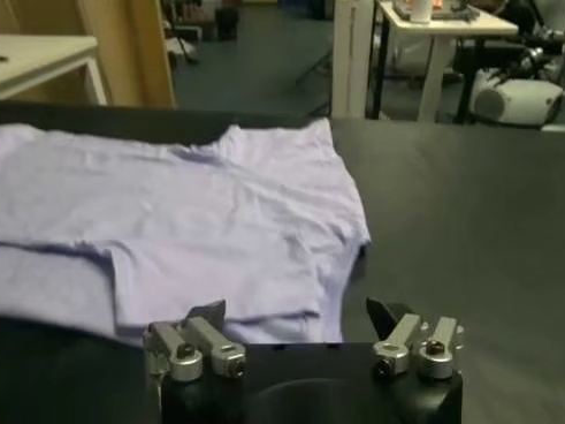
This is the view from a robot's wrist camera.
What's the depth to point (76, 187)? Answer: 452 mm
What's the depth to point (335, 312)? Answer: 298 mm
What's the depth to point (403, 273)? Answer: 333 mm
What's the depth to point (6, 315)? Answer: 297 mm
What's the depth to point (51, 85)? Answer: 2131 mm
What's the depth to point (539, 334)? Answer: 281 mm
